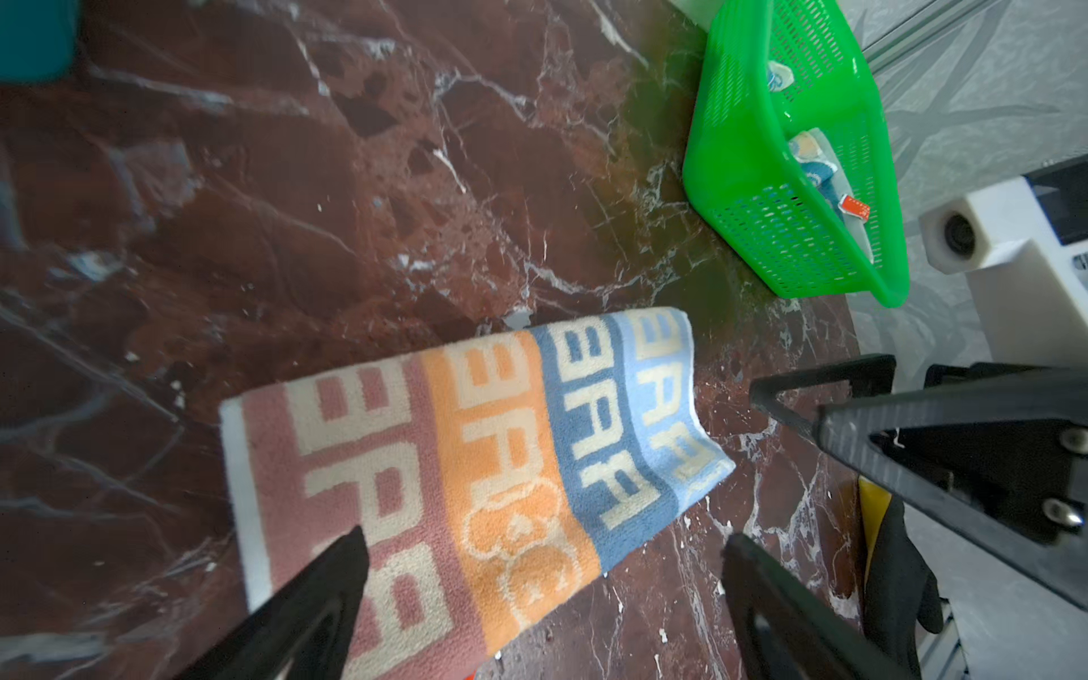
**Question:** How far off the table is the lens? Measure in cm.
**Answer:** The camera is at 19.0 cm.

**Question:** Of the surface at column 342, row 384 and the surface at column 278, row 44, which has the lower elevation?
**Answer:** It's the surface at column 278, row 44.

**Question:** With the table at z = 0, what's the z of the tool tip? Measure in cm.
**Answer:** The tips are 10.3 cm up.

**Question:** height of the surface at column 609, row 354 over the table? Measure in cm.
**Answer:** Its height is 2.3 cm.

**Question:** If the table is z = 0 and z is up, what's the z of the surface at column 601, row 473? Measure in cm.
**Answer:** It's 1.5 cm up.

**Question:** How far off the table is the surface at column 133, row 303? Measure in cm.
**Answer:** Its height is 0.0 cm.

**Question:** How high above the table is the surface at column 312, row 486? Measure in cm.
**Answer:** It's 2.0 cm up.

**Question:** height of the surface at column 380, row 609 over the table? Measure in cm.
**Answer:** It's 1.7 cm up.

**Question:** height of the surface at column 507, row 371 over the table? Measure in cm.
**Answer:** It's 2.3 cm up.

